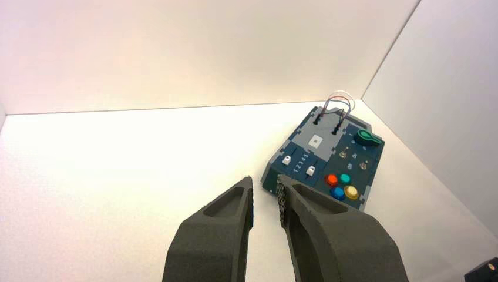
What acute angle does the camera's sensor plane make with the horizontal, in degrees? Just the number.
46
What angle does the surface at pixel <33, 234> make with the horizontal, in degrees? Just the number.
0
